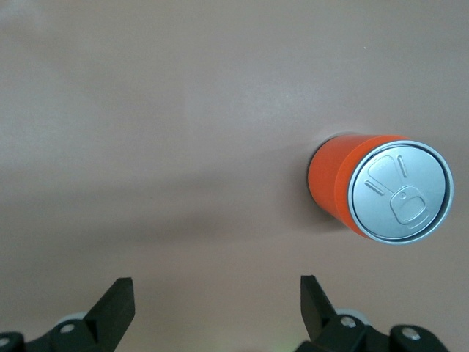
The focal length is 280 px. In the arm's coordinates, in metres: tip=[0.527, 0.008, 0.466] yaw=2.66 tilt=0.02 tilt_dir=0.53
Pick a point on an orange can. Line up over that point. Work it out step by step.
Orange can: pixel (386, 186)
Spot straight below the gripper: (231, 175)
Offset right in the picture ≈ 0.242 m
Offset up in the picture ≈ 0.006 m (as if seen from straight overhead; perspective puts the point's pixel below the landing spot)
Picture right, in the arm's axes = (cos(yaw), sin(yaw)) = (cos(2.66), sin(2.66)) = (-0.886, 0.463)
Picture up, in the arm's axes = (-sin(yaw), cos(yaw)) = (-0.463, -0.886)
Move = offset right × picture right + offset up × picture up = 0.242 × (-0.886, 0.463) + 0.006 × (-0.463, -0.886) = (-0.217, 0.107) m
Target = tip + move = (0.527, 0.008) + (-0.217, 0.107) = (0.310, 0.115) m
Length of the move = √((-0.217)² + 0.107²) = 0.242 m
Lined up to begin with (within 0.02 m)? 0.242 ≥ 0.02, so no
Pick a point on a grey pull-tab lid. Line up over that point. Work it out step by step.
Grey pull-tab lid: pixel (401, 190)
Spot straight below the gripper: (231, 175)
Offset right in the picture ≈ 0.264 m
Offset up in the picture ≈ 0.000 m
Picture right, in the arm's axes = (cos(yaw), sin(yaw)) = (cos(2.66), sin(2.66)) = (-0.886, 0.463)
Picture up, in the arm's axes = (-sin(yaw), cos(yaw)) = (-0.463, -0.886)
Move = offset right × picture right + offset up × picture up = 0.264 × (-0.886, 0.463) + 0.000 × (-0.463, -0.886) = (-0.234, 0.122) m
Target = tip + move = (0.527, 0.008) + (-0.234, 0.122) = (0.293, 0.130) m
Length of the move = √((-0.234)² + 0.122²) = 0.264 m
Lined up to begin with (within 0.02 m)? 0.264 ≥ 0.02, so no
